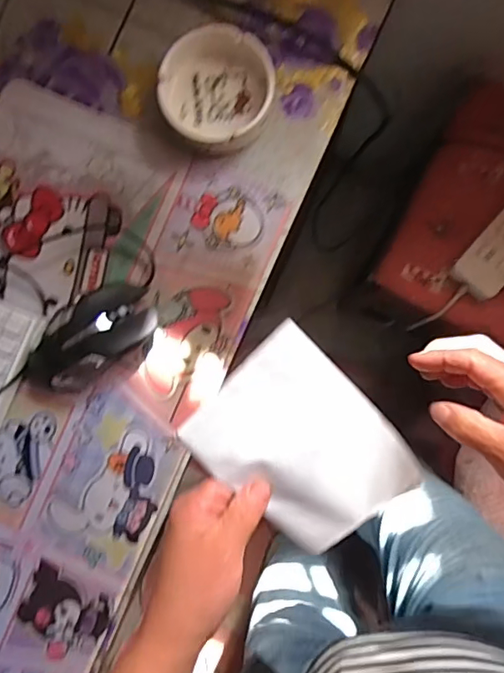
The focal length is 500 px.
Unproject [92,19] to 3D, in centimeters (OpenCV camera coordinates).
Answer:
(-14.8, -29.3, 46.7)

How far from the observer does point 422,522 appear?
0.579m

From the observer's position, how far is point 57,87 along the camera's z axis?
0.466 metres

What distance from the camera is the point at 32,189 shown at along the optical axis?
18.12 inches

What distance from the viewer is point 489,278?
2.201 feet

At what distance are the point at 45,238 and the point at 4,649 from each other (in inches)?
14.53

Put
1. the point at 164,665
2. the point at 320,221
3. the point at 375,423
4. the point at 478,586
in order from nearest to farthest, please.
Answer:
the point at 164,665, the point at 375,423, the point at 478,586, the point at 320,221

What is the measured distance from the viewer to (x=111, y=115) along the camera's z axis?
46.5cm

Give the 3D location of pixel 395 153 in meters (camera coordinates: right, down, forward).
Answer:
(0.282, -0.359, 0.991)

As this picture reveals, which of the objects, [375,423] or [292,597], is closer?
[375,423]

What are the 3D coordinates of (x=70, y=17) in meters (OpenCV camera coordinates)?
(-0.168, -0.296, 0.468)

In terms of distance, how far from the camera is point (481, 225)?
2.312ft

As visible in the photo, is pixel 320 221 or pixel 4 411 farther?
pixel 320 221

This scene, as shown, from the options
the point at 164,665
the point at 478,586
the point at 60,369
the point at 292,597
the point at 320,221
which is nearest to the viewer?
the point at 164,665

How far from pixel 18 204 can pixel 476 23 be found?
617 mm

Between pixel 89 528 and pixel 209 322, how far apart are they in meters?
0.213

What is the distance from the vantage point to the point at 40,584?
451 millimetres

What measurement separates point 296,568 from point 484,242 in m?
0.568

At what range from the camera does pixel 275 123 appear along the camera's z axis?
459mm

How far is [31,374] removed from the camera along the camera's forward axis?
446mm

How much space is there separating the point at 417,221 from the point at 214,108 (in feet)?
1.197

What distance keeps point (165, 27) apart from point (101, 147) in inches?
5.03

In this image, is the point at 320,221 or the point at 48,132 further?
the point at 320,221
